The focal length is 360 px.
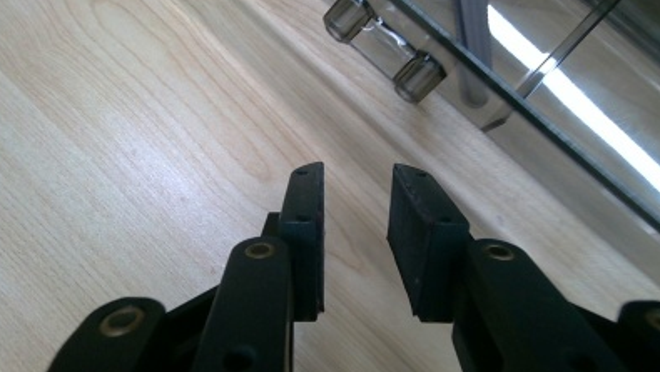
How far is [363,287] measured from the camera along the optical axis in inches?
5.31

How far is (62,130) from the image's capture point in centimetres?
14.2

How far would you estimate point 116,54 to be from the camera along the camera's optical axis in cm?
14.3

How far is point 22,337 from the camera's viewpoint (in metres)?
0.136

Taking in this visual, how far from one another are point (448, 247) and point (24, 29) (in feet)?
0.596

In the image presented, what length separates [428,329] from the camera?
133mm

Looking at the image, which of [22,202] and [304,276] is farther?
[22,202]

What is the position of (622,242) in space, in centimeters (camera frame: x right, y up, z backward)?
(10.8, -2.1, -13.3)

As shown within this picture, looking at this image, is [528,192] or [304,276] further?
[528,192]

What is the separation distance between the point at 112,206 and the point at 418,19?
0.127 meters

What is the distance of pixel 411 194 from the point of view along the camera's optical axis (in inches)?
3.37

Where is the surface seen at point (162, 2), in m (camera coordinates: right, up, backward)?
(-0.067, 0.074, -0.144)

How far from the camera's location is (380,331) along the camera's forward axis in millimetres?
134

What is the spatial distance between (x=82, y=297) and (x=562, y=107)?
7.73 inches

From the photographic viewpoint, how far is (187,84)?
142mm

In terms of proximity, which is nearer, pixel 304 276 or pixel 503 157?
pixel 304 276

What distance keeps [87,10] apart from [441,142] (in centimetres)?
15.1
